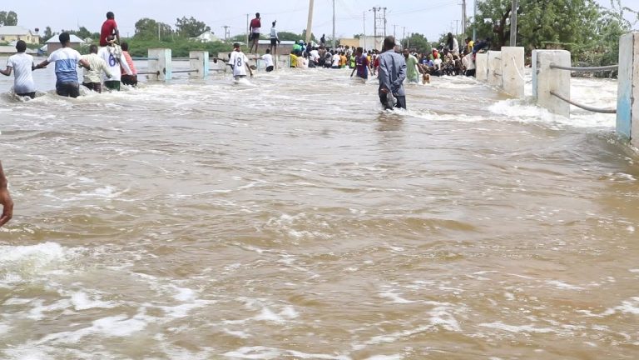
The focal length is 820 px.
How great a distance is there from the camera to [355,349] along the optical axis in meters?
3.46

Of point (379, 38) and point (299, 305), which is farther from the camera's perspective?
point (379, 38)

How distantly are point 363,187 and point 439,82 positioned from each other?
22.3 meters

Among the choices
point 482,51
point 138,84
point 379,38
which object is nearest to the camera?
point 138,84

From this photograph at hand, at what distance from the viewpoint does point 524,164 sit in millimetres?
8508

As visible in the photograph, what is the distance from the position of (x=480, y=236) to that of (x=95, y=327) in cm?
271

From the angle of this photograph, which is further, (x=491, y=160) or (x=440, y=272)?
(x=491, y=160)

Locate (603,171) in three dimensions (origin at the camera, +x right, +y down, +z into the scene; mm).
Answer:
(2842, -87, 8203)

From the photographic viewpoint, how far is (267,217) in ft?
19.3

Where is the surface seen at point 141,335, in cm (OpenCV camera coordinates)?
(-78, 68, 358)

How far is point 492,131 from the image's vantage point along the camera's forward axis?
38.8 ft

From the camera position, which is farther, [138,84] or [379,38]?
[379,38]

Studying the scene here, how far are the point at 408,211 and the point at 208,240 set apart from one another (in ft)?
5.33

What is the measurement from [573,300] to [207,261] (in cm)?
204

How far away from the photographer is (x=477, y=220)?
230 inches

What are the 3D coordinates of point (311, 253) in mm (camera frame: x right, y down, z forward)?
(-48, 447, 4980)

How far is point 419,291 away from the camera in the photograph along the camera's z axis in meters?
4.24

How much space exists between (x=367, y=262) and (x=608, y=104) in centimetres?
1402

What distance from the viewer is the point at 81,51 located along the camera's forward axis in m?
65.7

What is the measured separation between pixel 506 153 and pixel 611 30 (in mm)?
14466

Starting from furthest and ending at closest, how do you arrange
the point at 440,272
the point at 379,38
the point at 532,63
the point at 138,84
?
the point at 379,38
the point at 138,84
the point at 532,63
the point at 440,272

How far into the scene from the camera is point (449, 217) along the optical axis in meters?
5.90

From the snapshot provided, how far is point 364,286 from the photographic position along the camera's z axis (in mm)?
4320
